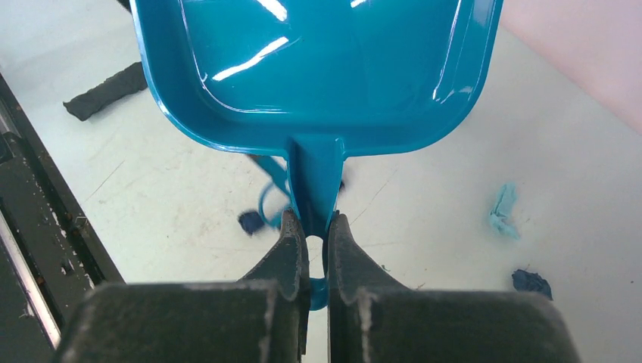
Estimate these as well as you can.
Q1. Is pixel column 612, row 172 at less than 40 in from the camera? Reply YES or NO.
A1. YES

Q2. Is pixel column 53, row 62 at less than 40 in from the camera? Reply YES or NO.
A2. YES

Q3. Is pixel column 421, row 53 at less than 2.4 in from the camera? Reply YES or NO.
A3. NO

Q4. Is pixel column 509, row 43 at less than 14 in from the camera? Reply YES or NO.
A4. NO

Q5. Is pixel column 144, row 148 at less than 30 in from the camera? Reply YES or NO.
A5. YES

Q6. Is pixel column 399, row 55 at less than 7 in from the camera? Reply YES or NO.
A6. YES

